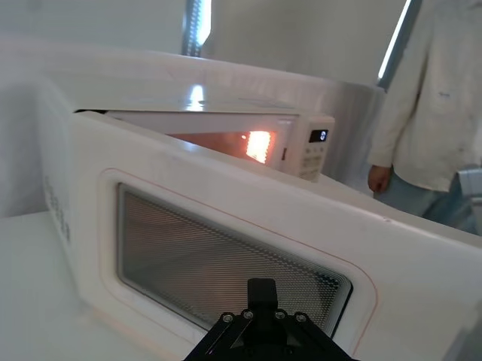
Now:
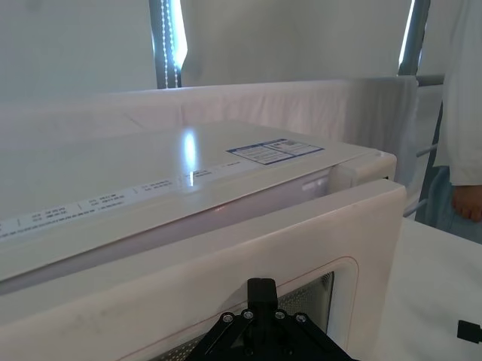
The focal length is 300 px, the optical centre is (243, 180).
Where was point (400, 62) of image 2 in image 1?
[379, 77]
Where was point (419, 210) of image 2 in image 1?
hidden
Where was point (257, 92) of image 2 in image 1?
[257, 73]
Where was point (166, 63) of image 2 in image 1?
[191, 38]
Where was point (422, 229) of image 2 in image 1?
[358, 195]
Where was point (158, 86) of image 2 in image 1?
[182, 54]
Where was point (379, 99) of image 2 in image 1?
[350, 100]
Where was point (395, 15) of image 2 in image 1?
[380, 36]
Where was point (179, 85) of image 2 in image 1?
[198, 56]
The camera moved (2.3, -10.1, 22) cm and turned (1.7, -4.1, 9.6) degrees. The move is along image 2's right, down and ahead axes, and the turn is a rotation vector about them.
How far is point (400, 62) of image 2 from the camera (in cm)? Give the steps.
Same point in image 1: (379, 77)
Lens distortion: small
Without the rotation = (379, 77) rotated by (-1.7, 4.1, -9.6) degrees = (385, 60)
Parallax in x = 385 - 400 = -15 px
Pixels from centre = 385 - 243 = 142 px
Depth = (focal length · move right - pixels from centre · move ahead) / parallax = (300 · 2.3 - 142 · 22) / (-15) = (690 - 3124) / (-15) = -2434 / (-15) = 162.3 cm
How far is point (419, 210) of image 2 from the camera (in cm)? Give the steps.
Same point in image 1: hidden, so can't triangulate
Depth ≈ 165.0 cm
